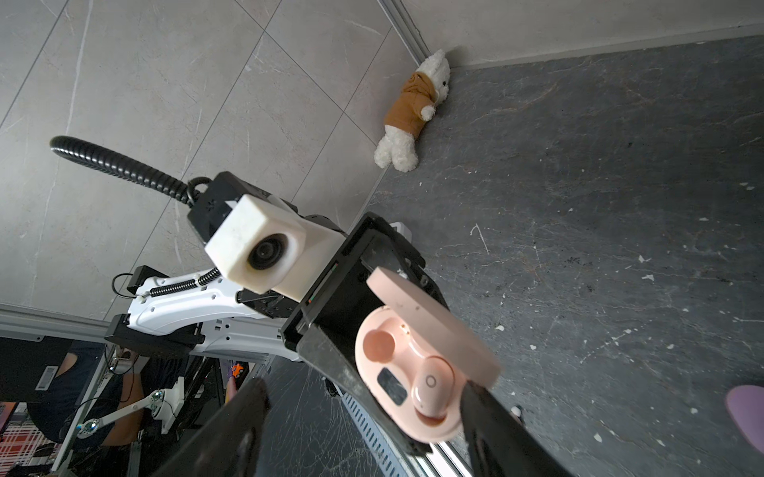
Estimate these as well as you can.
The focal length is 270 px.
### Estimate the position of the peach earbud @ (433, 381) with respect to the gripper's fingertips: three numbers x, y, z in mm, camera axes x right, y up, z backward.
(29, -4, -14)

